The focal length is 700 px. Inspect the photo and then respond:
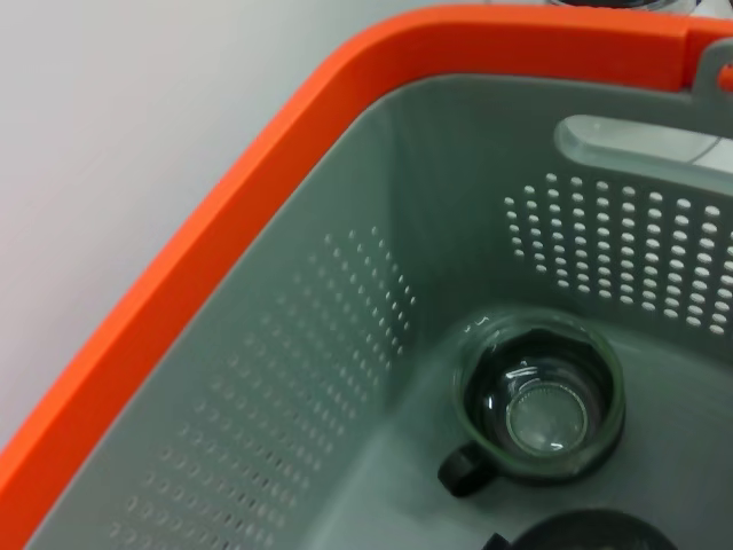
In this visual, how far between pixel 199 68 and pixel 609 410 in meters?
0.226

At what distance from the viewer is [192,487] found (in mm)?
273

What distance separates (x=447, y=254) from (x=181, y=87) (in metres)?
0.149

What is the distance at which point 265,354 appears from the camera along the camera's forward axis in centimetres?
27.8

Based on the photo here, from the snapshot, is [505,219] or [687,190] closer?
[687,190]

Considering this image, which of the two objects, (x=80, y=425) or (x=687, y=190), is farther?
(x=687, y=190)

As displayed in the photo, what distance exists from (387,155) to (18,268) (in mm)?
145

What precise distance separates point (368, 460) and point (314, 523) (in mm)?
42

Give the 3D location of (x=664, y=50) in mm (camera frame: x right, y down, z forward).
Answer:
(93, -70, 214)

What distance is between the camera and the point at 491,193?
309 mm

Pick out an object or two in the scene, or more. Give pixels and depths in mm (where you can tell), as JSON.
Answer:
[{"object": "glass cup", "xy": [538, 401]}, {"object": "bin wall", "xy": [286, 378], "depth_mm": 296}]

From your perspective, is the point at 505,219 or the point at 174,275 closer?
the point at 174,275

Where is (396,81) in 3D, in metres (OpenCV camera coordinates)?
(0.014, -0.076, 0.267)

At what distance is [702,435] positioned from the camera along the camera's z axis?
1.072 ft

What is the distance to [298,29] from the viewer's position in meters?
0.306

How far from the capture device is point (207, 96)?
283 millimetres

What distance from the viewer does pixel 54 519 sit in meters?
0.225

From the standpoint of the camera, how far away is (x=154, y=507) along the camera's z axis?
0.260 m
